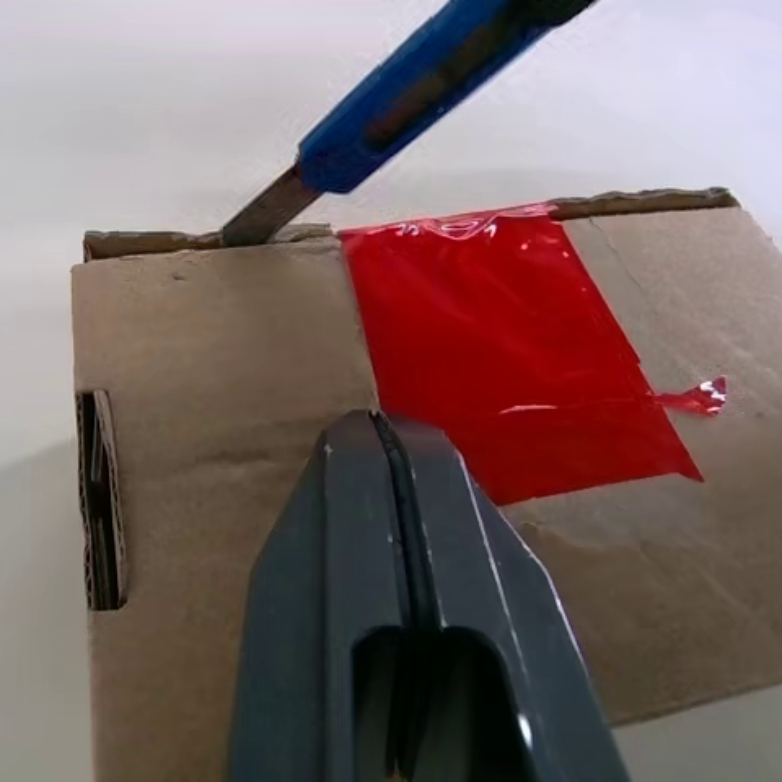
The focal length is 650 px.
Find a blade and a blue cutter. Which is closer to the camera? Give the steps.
Blade: pixel (285, 199), depth ≈ 11.9 cm
Blue cutter: pixel (474, 36), depth ≈ 8.7 cm
Compare the depths: 8.7 < 11.9
Closer: blue cutter
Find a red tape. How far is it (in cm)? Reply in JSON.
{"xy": [499, 346], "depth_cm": 11.7}
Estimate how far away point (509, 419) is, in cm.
11.0
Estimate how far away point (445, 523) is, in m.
0.066
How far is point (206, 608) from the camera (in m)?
0.086
